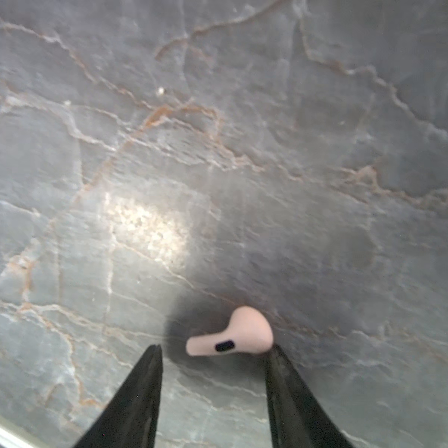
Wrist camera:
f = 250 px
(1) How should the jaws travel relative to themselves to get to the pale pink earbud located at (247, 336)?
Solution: Right: 13 mm; up: 11 mm; forward: 1 mm.
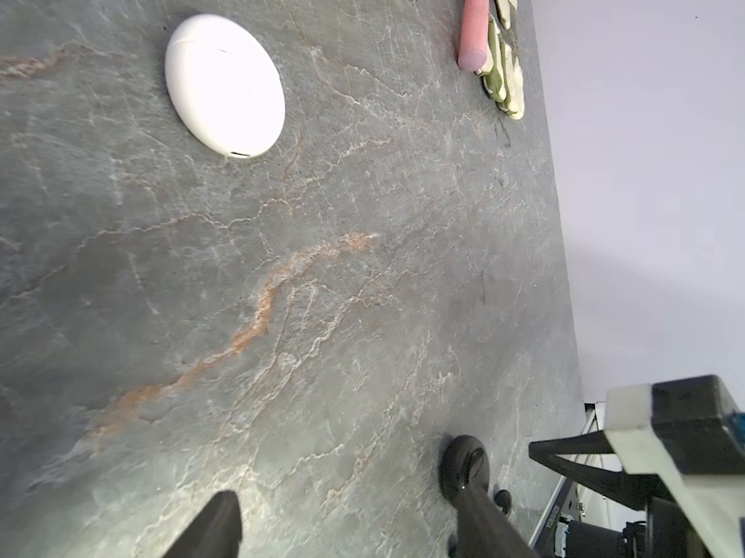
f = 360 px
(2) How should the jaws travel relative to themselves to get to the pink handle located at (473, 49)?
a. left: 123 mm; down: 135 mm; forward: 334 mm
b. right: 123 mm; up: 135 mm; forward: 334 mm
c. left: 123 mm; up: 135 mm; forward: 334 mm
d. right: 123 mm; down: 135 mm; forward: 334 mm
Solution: b.
